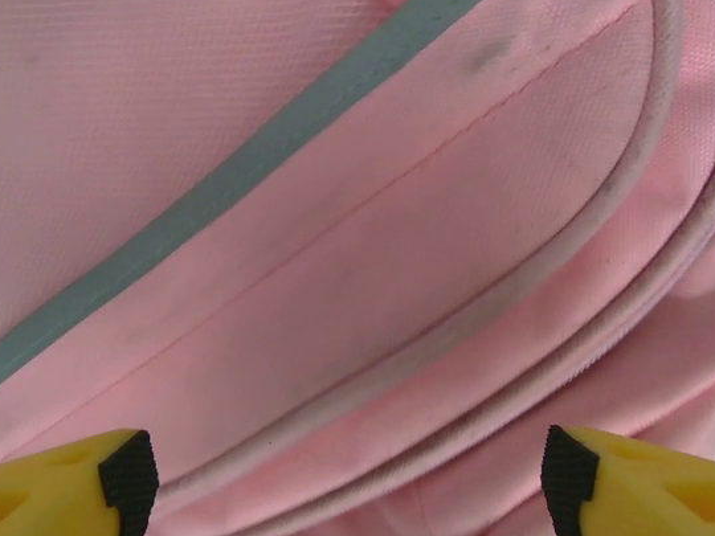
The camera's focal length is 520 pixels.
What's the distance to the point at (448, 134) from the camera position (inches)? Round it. 4 in
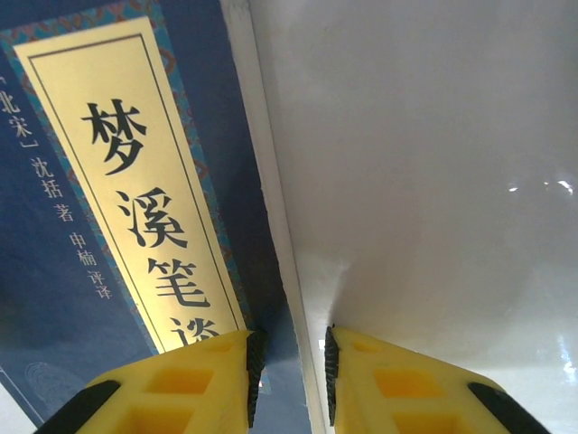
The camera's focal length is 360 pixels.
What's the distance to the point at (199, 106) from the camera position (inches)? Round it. 3 in
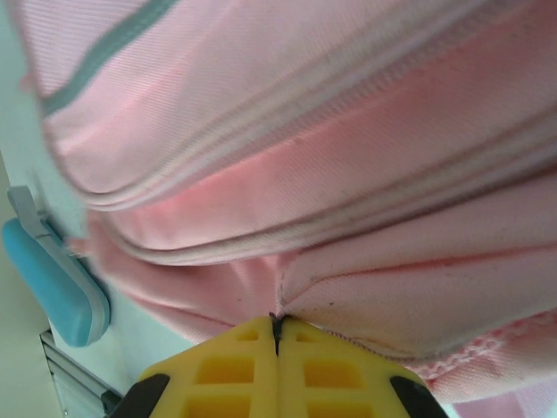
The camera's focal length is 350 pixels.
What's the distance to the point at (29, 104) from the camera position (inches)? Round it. 15 in
